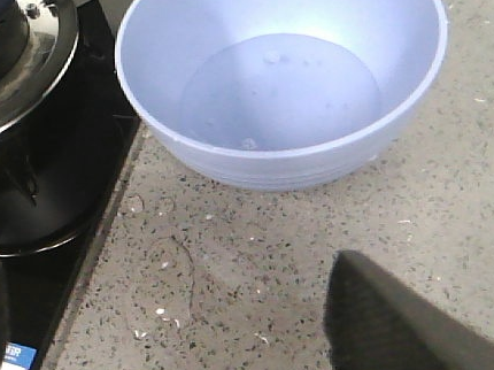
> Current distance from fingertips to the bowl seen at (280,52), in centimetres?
24.1 cm
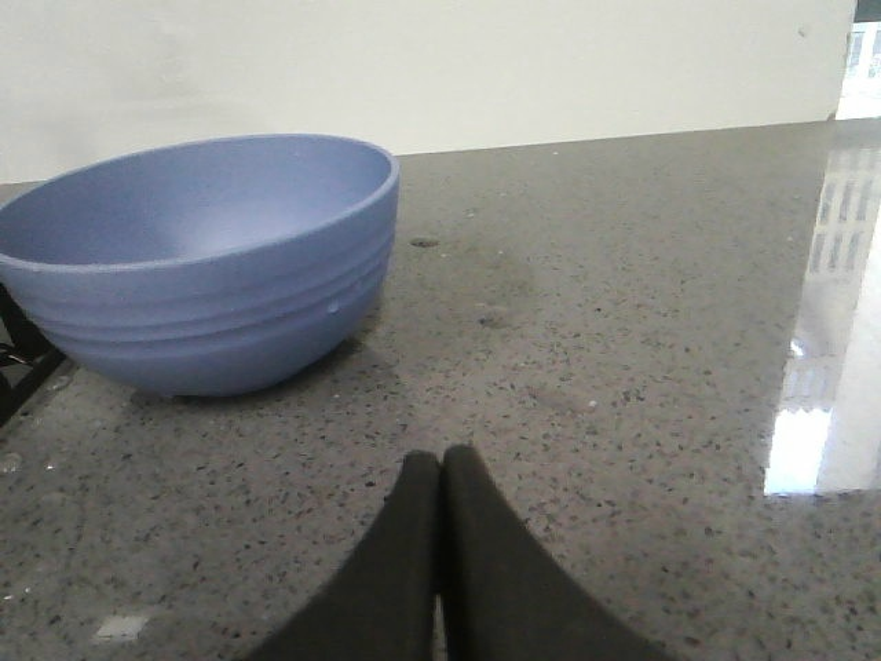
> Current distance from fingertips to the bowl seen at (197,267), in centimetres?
11.1 cm
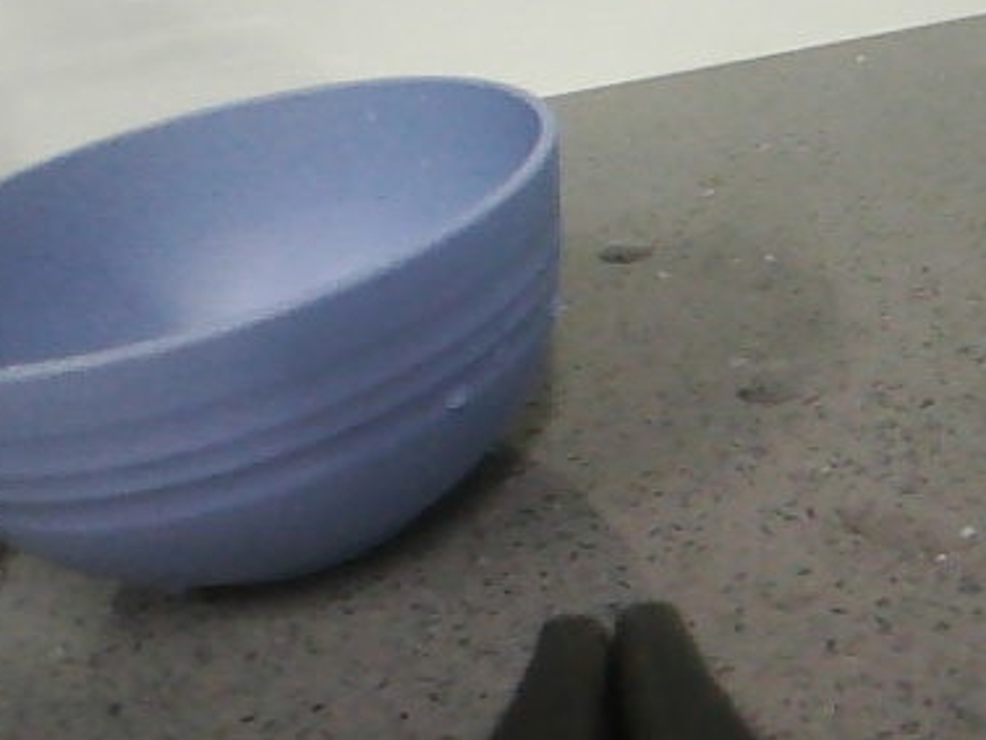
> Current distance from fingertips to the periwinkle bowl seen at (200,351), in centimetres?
10.9 cm
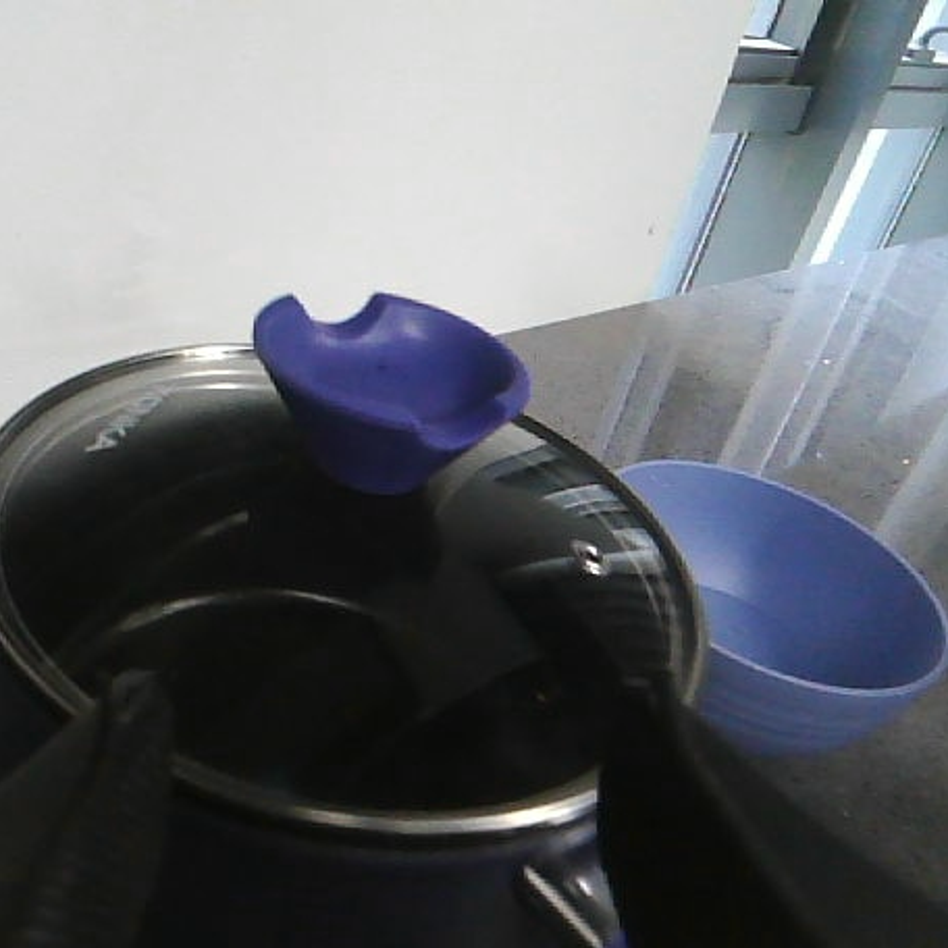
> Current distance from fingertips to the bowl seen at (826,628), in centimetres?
40.5 cm
